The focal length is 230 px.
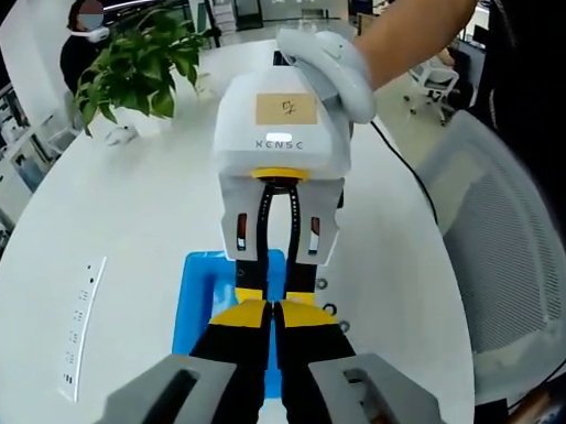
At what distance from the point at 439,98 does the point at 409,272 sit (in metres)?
2.34

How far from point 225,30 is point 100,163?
20.078 ft

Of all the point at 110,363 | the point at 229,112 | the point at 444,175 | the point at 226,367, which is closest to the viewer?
the point at 226,367

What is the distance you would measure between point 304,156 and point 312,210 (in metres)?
0.07

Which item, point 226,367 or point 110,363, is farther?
point 110,363

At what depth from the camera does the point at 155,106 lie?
17.63 inches

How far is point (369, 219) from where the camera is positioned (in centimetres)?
34.2

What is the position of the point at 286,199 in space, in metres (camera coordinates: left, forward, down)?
(-0.006, 0.381, -0.020)

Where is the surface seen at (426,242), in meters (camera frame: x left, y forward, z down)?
(-0.220, 0.304, 0.051)

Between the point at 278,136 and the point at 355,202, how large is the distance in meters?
0.30

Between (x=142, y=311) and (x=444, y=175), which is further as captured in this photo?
(x=444, y=175)

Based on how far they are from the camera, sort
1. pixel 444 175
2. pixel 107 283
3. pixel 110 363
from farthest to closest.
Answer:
1. pixel 444 175
2. pixel 107 283
3. pixel 110 363

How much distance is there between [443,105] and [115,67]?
2572mm

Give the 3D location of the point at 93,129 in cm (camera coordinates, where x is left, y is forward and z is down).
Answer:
(82.2, 70.5, -34.4)

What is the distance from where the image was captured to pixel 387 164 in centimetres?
41.5

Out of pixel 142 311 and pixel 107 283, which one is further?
pixel 107 283

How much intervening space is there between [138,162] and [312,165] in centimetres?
55.5

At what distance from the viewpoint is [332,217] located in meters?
0.16

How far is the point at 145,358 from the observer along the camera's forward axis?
22.4 centimetres

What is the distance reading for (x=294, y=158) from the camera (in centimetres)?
9.2

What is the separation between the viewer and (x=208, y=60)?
3.558 ft

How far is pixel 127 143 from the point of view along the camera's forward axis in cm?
56.2

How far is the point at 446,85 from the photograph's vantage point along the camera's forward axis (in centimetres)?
146.8
